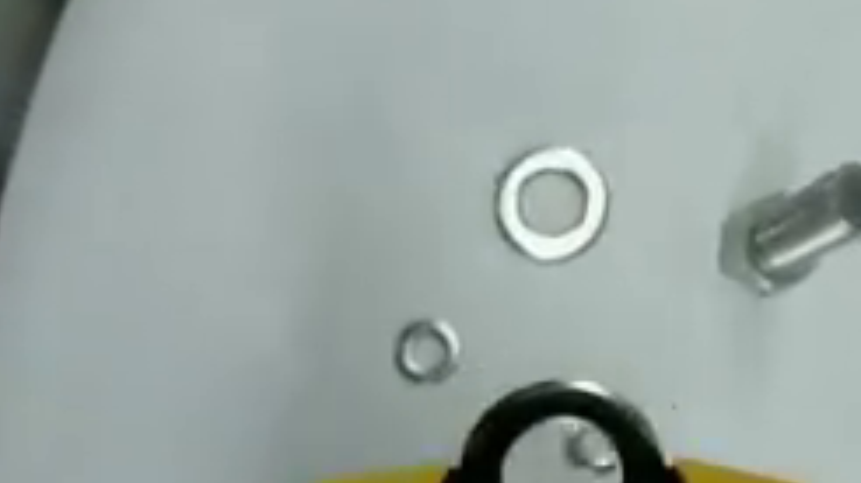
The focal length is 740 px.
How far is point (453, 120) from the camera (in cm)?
23.8
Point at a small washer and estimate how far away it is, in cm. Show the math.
Location: (554, 162)
Edge pixels: (553, 148), (553, 260)
Apparent span = 260 − 148 = 112 px
Physical span ≈ 3.5 cm
Depth = focal length × physical span / apparent span = 740 × 3.5 / 112 = 23.1 cm
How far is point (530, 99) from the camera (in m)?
0.242
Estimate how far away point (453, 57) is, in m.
0.245
